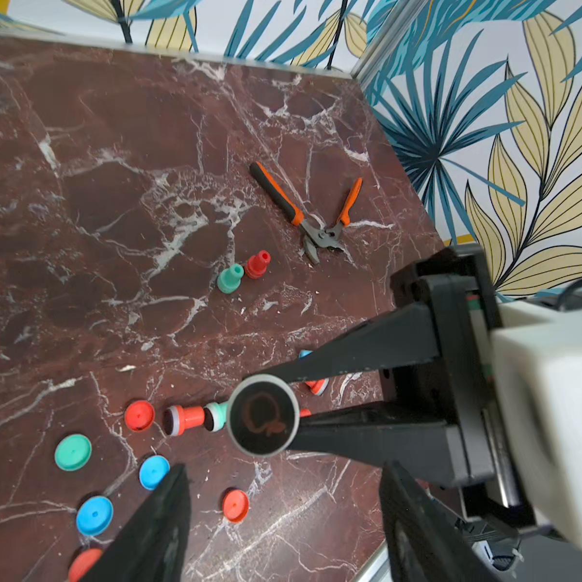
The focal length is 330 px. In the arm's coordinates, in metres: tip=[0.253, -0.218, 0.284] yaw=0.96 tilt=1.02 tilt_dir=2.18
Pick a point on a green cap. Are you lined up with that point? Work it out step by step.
Green cap: pixel (72, 452)
Going straight down, the gripper lands at: (143, 466)
Error right in the picture ≈ -0.061 m
Error up in the picture ≈ 0.010 m
Picture right, in the arm's axes = (cos(yaw), sin(yaw)) = (cos(0.96), sin(0.96)) = (0.574, 0.819)
Picture up, in the arm's axes = (-sin(yaw), cos(yaw)) = (-0.819, 0.574)
Move = error right * picture right + error up * picture up = -0.061 * (0.574, 0.819) + 0.010 * (-0.819, 0.574) = (-0.043, -0.044) m
Goal = tip + move = (0.253, -0.218) + (-0.043, -0.044) = (0.210, -0.262) m
Length of the move = sqrt((-0.043)^2 + (-0.044)^2) = 0.062 m
Lined up (within 0.02 m)? 0.062 >= 0.02, so no
